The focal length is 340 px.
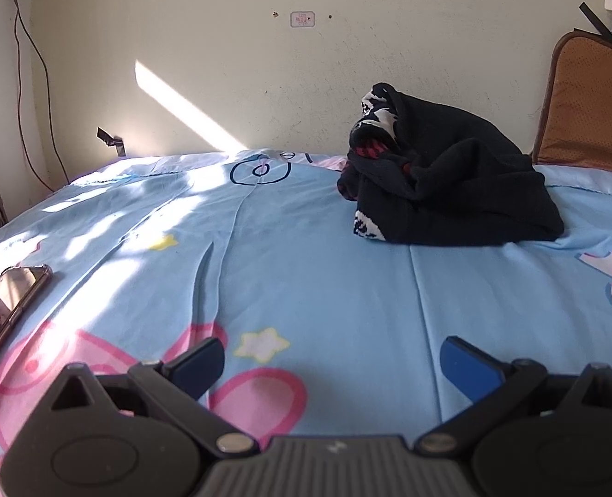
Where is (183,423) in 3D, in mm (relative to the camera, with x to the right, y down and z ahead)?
(-29, 39, 67)

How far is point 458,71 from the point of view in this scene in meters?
0.402

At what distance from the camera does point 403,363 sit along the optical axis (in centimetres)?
15.8

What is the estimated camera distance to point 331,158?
0.470 m

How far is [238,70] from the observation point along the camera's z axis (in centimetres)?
45.2

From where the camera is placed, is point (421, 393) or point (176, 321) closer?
point (421, 393)

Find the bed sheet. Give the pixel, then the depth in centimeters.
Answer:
(309, 276), 22.5 centimeters

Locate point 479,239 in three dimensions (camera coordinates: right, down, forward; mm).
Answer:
(133, -8, 240)

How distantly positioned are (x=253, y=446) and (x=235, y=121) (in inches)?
19.79

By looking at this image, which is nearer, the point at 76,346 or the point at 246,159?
the point at 76,346

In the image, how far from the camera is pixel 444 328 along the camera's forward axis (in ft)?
0.572

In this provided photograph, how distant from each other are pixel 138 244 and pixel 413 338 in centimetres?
23.9

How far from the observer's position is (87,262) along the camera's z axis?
259 mm

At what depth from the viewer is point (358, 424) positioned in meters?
0.132

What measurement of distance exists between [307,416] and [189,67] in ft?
1.669

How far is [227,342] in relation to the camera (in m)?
0.178

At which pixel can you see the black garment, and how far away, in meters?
(448, 188), 0.237 meters

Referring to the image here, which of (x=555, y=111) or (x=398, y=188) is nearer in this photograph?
(x=398, y=188)

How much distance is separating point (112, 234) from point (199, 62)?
1.011 feet

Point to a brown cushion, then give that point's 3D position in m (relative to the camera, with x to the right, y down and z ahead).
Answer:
(610, 109), at (0.465, -0.226, 0.342)
